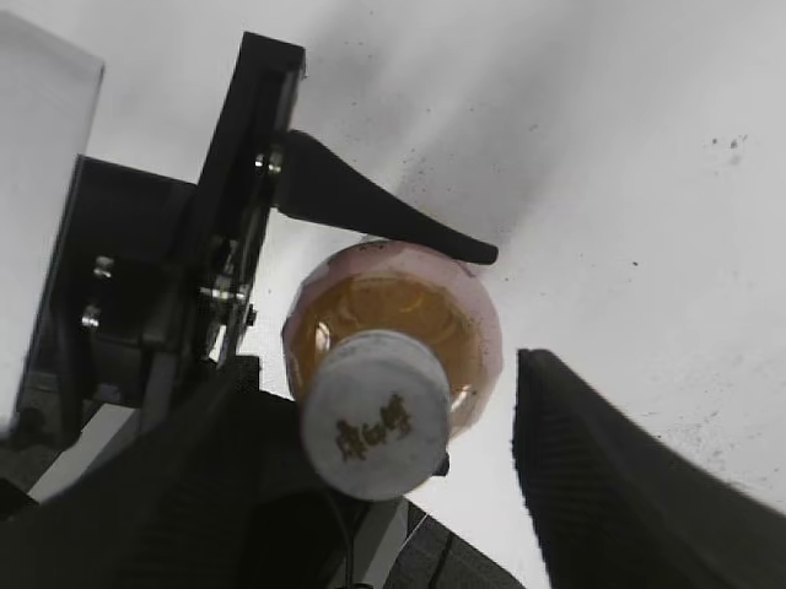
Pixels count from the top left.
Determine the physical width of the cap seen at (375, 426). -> 2.7 cm.
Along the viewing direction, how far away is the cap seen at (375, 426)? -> 11.1 cm.
